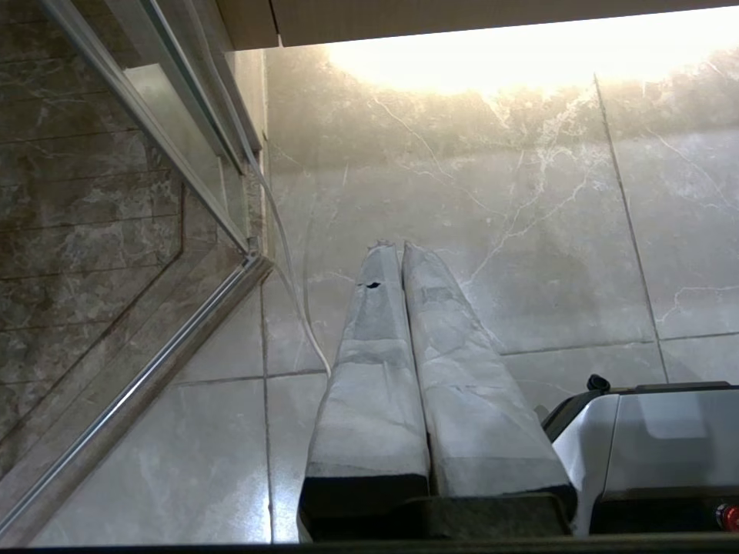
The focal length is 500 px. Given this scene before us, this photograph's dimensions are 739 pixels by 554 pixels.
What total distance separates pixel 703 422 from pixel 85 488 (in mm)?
760

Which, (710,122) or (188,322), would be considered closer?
(188,322)

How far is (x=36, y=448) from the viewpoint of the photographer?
671 millimetres

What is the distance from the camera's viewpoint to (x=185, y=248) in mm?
764

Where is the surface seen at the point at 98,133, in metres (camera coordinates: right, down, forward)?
(-0.459, -0.240, 0.816)

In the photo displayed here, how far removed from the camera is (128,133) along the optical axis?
2.687ft

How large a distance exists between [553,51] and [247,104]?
0.547m

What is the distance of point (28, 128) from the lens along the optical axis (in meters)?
0.816

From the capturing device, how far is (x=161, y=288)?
29.14 inches

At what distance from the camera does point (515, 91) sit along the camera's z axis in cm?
85.9

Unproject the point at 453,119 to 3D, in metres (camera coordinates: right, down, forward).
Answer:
(0.134, -0.263, 0.845)

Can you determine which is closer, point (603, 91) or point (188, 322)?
point (188, 322)

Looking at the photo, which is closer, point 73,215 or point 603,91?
point 73,215

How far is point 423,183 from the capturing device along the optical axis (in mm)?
814

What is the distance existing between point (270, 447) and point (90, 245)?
41.9cm

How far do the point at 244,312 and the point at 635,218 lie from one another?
0.629m

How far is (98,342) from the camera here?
71.1cm
